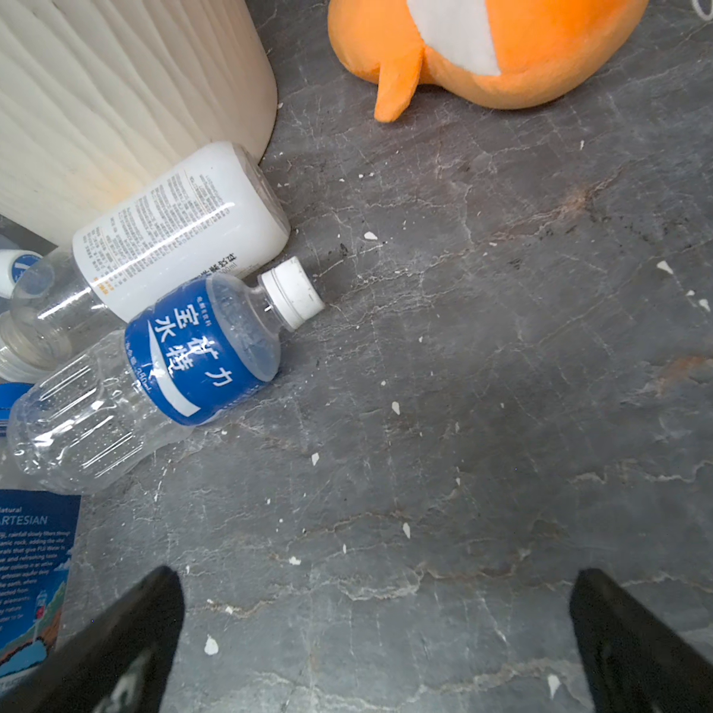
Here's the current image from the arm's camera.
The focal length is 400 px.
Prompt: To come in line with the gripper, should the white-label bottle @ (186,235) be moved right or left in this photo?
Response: Right

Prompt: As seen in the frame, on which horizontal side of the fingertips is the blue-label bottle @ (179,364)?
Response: Left

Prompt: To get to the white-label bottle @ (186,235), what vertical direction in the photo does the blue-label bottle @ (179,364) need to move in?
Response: Up

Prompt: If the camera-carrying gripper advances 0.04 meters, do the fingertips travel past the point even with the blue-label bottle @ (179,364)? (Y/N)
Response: N

